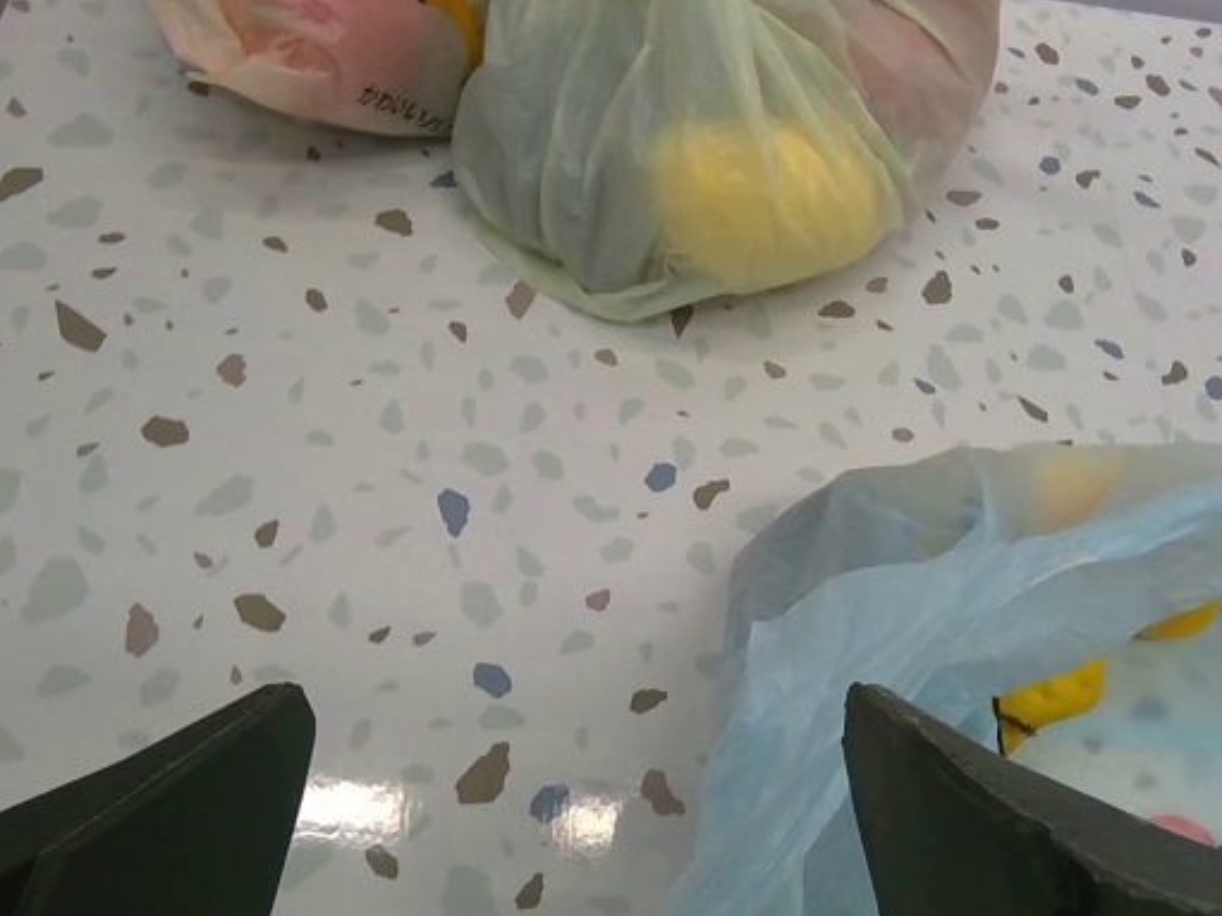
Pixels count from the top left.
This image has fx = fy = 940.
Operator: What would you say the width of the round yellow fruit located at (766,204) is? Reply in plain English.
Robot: That'd be about 6.4 centimetres.
